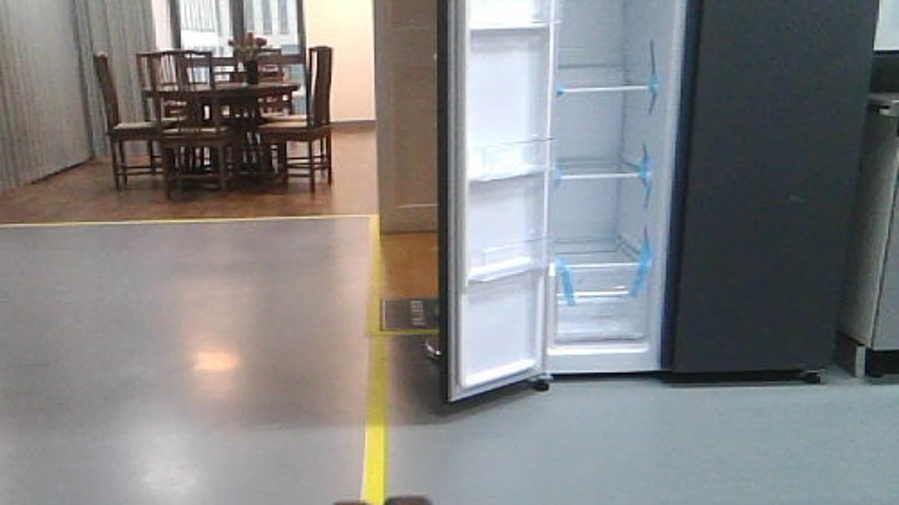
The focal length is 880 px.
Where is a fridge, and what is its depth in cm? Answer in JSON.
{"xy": [591, 124], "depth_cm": 292.9}
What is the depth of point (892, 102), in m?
2.440
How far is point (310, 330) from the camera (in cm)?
330.8
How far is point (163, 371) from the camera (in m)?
2.929
